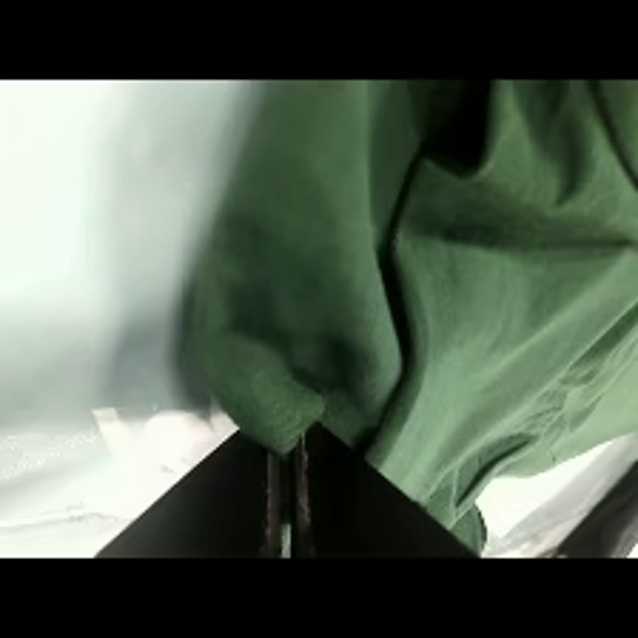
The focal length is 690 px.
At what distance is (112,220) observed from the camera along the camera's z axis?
0.383ft

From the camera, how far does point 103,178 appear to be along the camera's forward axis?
11.1cm

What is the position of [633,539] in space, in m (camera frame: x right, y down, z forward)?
(0.364, 0.227, 0.741)

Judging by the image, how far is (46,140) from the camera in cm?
10.2

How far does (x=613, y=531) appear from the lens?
74.2 centimetres

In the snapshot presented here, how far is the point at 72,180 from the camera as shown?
108mm

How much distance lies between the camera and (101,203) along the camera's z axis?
113 mm

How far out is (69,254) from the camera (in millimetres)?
116

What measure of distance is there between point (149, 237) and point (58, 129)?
0.089ft

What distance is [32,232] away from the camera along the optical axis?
0.358 feet

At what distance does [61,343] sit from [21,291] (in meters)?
0.01

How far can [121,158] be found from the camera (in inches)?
4.35

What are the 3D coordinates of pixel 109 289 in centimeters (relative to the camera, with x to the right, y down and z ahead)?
(-3.4, -0.8, 12.5)

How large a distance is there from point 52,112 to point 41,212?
0.053ft

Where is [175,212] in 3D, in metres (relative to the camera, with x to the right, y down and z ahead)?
(-0.022, -0.021, 0.123)

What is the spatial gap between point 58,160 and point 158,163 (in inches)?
0.67
